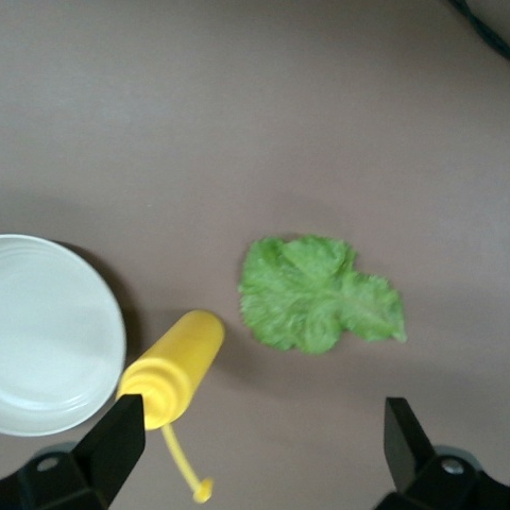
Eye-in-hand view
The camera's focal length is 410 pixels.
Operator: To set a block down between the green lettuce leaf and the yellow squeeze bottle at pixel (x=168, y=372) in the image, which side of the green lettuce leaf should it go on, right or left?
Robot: left
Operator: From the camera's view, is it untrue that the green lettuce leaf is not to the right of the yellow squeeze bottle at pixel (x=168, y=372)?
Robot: yes
